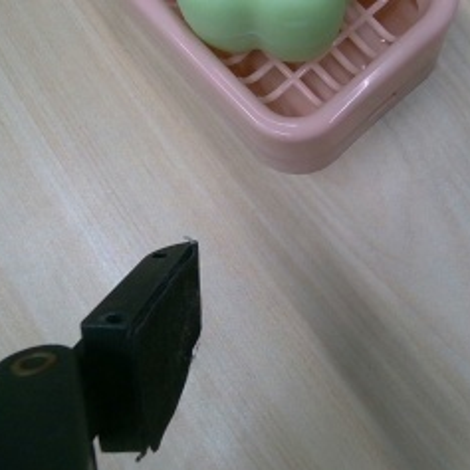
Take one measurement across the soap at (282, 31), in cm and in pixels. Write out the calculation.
Actual size ≈ 4.4 cm
Opposite edges: (195, 31), (338, 31)
Size in pixels = 338 − 195 = 143 px
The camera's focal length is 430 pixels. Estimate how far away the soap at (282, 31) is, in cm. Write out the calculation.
Depth = focal length × actual size / size in pixels = 430 × 4.4 / 143 = 13.2 cm
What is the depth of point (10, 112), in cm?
17.3
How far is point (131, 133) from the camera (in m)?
0.170
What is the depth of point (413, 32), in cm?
13.4
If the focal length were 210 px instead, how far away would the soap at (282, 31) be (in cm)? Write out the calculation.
Depth = focal length × actual size / size in pixels = 210 × 4.4 / 143 = 6.5 cm
